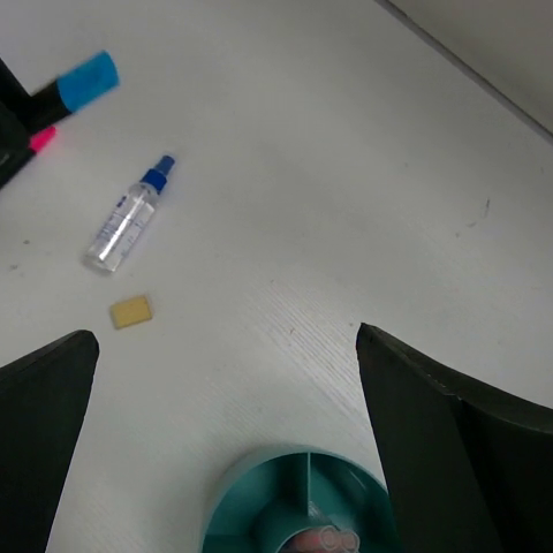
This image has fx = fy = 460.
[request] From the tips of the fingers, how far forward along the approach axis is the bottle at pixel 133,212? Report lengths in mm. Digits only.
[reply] 243
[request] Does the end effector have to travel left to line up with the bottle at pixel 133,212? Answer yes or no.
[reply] yes
